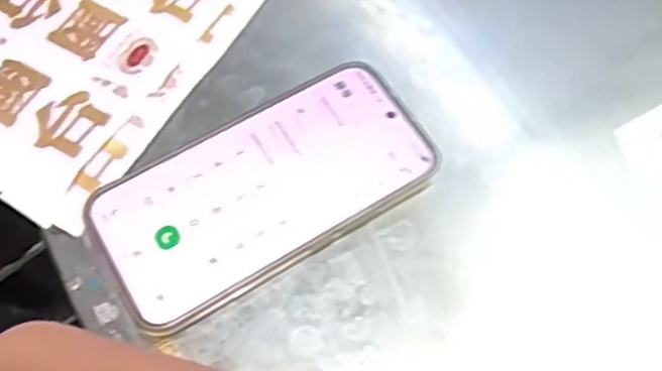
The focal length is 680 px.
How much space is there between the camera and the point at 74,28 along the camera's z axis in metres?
0.36

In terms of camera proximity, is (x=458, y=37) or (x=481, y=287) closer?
(x=481, y=287)

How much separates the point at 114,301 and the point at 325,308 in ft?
0.31

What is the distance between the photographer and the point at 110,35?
35.6cm

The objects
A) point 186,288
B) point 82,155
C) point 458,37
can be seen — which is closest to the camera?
point 186,288

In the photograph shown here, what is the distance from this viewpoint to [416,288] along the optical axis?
312 millimetres

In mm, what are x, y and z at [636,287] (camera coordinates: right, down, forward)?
(142, 48, 315)

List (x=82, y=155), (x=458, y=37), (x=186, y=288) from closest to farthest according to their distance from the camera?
(x=186, y=288), (x=82, y=155), (x=458, y=37)

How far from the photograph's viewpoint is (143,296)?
0.971 ft

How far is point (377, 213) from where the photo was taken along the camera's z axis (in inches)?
12.63

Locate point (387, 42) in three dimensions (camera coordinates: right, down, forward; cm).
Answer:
(3.0, -7.7, 36.7)

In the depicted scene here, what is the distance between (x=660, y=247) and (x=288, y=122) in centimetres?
18.8

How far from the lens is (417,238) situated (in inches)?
12.66

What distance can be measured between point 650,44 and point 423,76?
0.418 feet

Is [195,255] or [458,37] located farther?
[458,37]

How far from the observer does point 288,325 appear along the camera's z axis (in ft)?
0.99

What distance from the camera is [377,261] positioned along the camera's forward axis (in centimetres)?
31.6

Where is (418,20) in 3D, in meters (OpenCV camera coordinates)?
(0.048, -0.091, 0.375)

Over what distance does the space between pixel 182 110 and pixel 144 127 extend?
0.02 m

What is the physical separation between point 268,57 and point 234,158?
0.07 m

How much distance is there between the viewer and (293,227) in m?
0.31

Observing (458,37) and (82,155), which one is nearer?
(82,155)

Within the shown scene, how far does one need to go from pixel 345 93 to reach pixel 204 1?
98 mm
